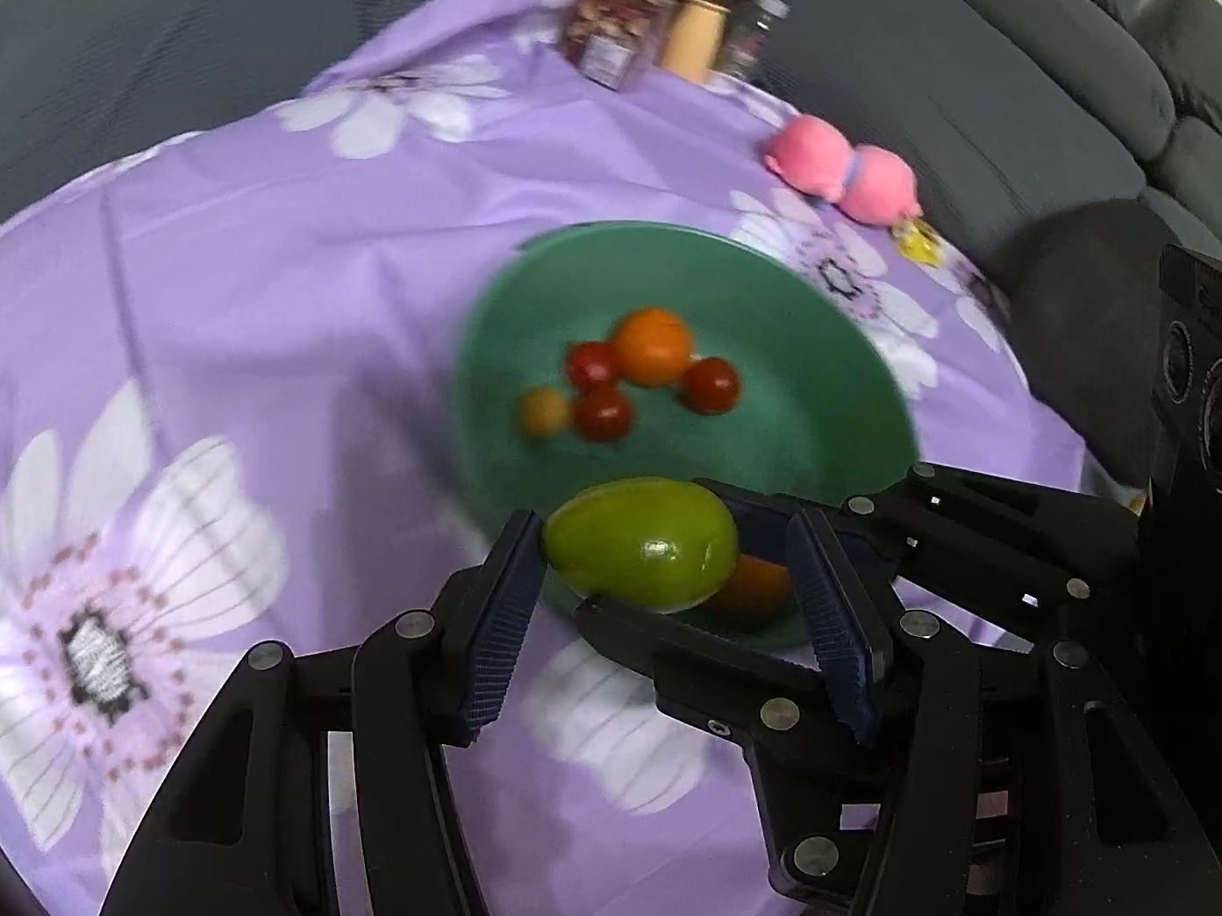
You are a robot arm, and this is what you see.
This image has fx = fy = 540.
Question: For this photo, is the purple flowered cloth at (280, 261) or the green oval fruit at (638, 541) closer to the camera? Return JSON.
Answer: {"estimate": "green oval fruit"}

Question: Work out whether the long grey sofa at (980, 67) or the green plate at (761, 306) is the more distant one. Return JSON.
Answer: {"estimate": "long grey sofa"}

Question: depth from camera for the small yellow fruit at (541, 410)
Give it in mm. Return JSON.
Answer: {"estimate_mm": 246}

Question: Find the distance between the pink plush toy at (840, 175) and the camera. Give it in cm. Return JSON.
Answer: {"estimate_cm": 52.2}

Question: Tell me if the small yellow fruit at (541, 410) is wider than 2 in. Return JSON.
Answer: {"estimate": false}

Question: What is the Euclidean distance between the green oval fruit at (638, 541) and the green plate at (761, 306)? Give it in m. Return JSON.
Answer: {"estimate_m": 0.206}

